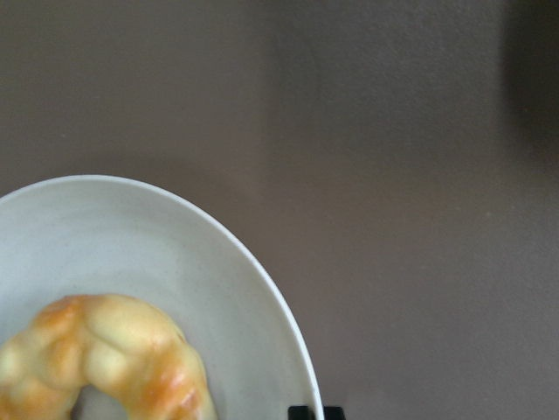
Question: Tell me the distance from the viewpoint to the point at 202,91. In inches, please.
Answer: I'd estimate 6.8 inches.

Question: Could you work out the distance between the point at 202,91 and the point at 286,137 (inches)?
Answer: Best guess: 1.7 inches.

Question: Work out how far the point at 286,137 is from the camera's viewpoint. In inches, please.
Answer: Around 6.5 inches.

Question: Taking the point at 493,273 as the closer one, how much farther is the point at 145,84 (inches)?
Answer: About 1.1 inches.

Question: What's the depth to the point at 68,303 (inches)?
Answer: 6.1 inches or so.

